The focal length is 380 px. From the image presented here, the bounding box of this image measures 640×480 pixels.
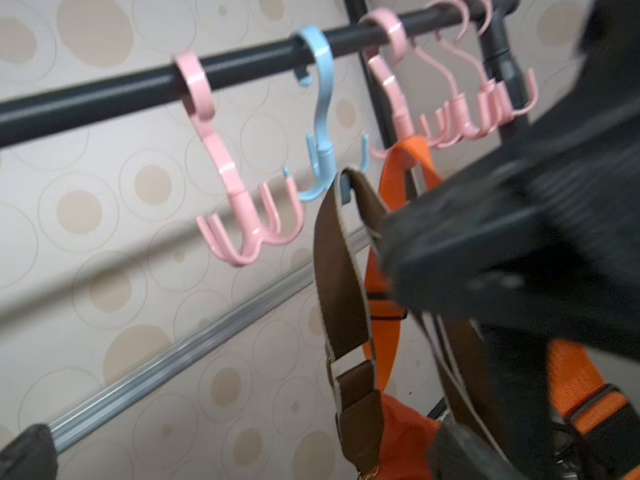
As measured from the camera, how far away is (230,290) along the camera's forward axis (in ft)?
2.07

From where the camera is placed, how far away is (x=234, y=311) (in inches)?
24.04

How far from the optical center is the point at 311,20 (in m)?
0.76

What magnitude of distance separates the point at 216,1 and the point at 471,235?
0.69 m

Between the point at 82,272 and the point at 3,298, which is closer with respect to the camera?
the point at 3,298

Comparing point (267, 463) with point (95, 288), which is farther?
point (267, 463)

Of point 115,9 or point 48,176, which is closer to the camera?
point 48,176

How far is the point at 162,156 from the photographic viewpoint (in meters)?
0.55

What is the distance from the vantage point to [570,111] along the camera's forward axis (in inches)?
3.53

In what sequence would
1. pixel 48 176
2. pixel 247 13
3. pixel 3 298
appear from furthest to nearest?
pixel 247 13 > pixel 48 176 > pixel 3 298

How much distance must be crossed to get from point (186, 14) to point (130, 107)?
0.51 m

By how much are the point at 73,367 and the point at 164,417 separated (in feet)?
0.51

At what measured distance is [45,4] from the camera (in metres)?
0.45

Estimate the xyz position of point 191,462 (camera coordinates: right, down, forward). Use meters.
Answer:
(-0.205, 0.327, 0.584)

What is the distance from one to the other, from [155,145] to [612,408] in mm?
570

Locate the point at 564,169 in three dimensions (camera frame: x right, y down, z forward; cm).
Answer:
(4.2, -1.2, 7.8)

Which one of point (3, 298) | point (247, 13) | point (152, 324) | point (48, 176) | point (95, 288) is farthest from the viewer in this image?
point (247, 13)

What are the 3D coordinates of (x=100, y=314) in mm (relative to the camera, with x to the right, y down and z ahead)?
(-308, 98, 491)

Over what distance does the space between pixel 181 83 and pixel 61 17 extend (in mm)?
441

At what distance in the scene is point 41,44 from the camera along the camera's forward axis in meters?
0.44

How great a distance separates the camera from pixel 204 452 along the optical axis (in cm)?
59.9

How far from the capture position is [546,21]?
649 millimetres
